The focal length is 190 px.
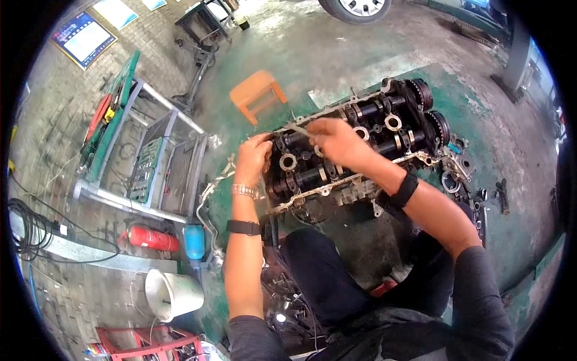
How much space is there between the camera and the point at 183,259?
37.91 inches

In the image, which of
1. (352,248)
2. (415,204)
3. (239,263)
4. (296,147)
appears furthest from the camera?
(352,248)

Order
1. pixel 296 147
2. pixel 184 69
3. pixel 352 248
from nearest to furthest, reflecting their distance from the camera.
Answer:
pixel 296 147 → pixel 352 248 → pixel 184 69

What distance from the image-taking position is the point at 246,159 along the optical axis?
0.355 metres

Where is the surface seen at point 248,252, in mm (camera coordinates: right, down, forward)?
(-75, 124, 318)

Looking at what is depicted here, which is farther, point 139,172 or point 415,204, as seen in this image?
point 139,172

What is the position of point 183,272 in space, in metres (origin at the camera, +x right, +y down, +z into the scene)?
(-0.662, 0.550, 0.930)

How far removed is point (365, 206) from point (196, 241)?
3.278ft

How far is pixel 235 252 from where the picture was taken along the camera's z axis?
12.50 inches

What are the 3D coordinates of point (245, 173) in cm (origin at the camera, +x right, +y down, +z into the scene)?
(-8.4, -2.2, 35.2)

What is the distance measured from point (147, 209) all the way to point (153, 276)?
36.9 centimetres

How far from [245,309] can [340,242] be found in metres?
0.640

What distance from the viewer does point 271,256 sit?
3.045 feet

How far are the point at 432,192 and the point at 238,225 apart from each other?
330 millimetres

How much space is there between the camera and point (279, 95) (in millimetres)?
1146

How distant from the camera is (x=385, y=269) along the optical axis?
680mm

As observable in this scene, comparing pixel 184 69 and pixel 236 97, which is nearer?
pixel 236 97

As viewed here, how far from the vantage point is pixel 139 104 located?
1.201 metres

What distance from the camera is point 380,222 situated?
772mm

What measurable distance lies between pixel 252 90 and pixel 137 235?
1195 mm

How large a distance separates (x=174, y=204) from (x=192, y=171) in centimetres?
26.9

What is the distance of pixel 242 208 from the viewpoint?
34.0cm

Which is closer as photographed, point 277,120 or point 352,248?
point 352,248
